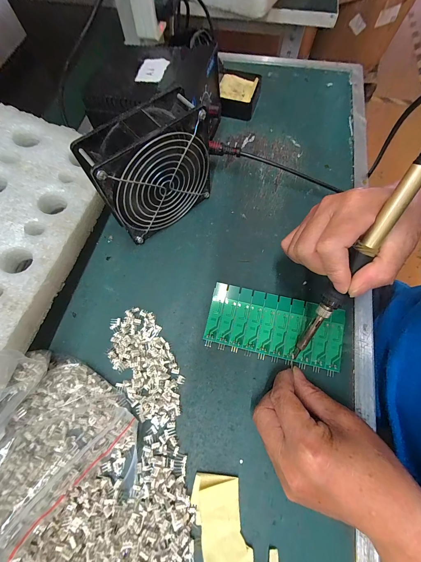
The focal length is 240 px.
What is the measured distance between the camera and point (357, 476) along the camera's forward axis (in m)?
0.16

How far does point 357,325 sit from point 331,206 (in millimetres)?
141

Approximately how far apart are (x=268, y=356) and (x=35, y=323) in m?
0.23

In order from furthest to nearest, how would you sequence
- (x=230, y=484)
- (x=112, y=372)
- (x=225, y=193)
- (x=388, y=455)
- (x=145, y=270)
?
(x=225, y=193) → (x=145, y=270) → (x=112, y=372) → (x=230, y=484) → (x=388, y=455)

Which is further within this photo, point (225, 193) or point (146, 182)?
point (225, 193)

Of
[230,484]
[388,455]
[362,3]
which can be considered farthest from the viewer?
[362,3]

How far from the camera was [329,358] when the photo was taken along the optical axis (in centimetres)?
24.2

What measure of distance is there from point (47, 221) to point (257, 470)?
0.31 m

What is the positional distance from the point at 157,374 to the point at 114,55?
1.659ft

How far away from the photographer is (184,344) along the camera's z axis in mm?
256

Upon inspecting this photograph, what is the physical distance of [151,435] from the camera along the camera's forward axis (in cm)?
22.4

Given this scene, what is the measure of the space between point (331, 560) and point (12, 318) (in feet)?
1.07

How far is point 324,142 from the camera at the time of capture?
13.75 inches

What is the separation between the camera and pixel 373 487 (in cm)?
15.4

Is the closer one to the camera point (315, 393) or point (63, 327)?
point (315, 393)

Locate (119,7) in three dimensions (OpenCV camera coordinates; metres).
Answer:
(-0.138, -0.413, 0.363)

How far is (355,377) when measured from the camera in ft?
0.79

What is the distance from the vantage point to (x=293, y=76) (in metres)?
0.40

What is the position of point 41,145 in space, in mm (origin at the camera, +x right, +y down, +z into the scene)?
(-190, -151, 269)

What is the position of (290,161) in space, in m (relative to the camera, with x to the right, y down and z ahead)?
(0.114, -0.170, 0.341)

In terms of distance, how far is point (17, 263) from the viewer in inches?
9.70

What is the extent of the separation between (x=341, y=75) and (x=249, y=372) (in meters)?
0.50

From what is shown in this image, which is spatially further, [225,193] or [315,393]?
[225,193]
